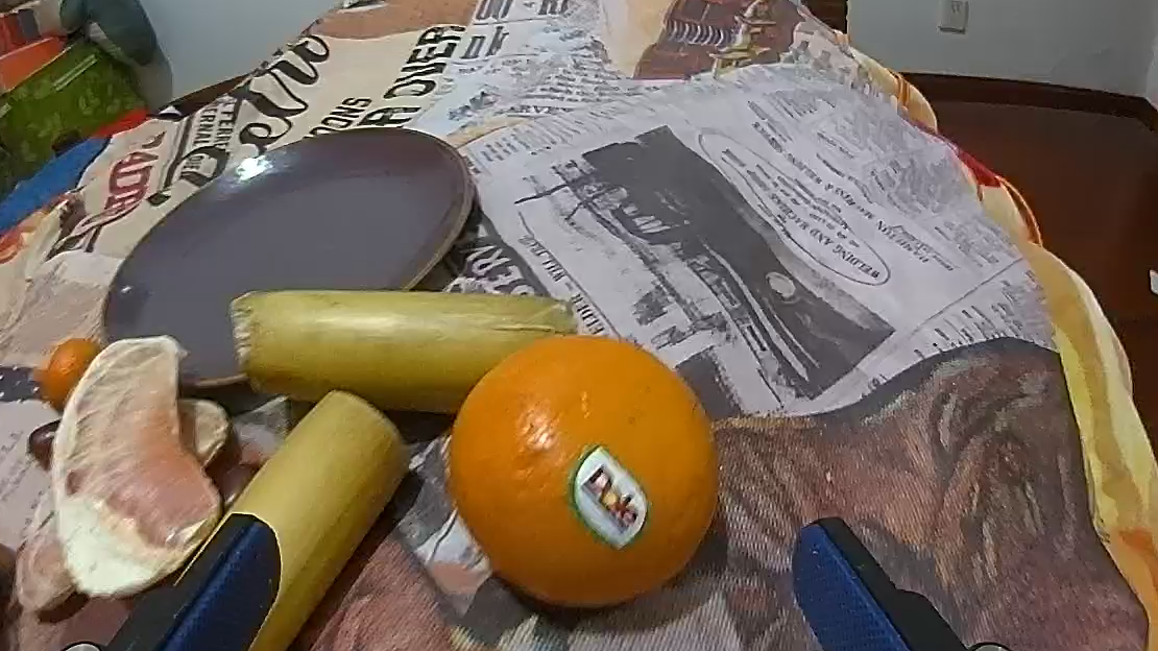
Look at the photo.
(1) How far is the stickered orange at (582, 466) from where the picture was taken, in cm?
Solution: 13.2 centimetres
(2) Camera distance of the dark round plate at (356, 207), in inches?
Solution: 12.4 inches
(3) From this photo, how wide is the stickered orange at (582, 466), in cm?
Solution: 6.1 centimetres
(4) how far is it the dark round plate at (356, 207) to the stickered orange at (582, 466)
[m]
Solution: 0.229 metres
